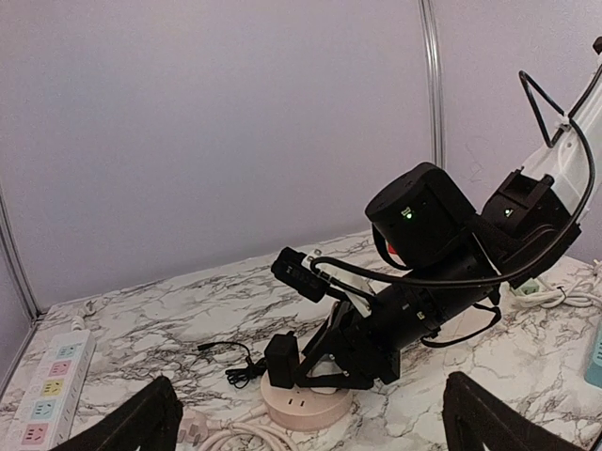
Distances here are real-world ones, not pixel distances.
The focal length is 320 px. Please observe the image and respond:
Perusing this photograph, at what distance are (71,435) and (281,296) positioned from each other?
16.14 inches

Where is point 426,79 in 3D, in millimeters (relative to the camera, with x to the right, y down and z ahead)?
(370, -472, 859)

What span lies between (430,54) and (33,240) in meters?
1.186

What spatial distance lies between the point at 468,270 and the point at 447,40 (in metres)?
0.876

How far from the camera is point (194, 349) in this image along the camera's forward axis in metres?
0.426

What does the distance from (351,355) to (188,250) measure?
549 mm

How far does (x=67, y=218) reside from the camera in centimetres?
56.5

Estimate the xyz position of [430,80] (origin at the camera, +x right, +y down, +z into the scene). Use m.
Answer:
(0.382, -0.470, 0.859)

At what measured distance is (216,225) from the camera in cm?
71.5

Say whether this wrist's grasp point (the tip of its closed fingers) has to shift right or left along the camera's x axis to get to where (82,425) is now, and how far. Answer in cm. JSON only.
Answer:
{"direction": "left", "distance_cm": 27.5}

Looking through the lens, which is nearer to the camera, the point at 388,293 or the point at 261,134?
the point at 388,293

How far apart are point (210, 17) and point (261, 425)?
0.767 m

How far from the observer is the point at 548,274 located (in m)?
0.503

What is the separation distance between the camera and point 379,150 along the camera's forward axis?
0.847 metres

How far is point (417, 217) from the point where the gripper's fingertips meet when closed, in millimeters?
161

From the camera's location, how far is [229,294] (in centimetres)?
58.5

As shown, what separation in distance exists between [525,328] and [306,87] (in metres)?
0.680

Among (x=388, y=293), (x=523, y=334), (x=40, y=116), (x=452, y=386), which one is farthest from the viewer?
(x=40, y=116)

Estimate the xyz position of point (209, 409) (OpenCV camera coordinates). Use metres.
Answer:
(-0.113, 0.205, 0.317)

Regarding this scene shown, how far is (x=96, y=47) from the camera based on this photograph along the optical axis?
49.9 cm

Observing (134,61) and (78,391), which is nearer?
(78,391)

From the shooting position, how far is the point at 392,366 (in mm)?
249

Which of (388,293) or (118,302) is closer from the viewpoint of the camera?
(388,293)

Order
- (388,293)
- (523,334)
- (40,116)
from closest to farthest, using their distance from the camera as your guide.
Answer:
(388,293)
(523,334)
(40,116)

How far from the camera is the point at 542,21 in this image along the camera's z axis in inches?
19.37

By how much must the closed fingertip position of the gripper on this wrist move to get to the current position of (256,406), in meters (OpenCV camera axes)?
(-0.058, 0.145, 0.228)

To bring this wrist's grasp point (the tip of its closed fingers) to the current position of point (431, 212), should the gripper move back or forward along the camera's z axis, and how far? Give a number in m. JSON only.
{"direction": "forward", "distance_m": 0.125}
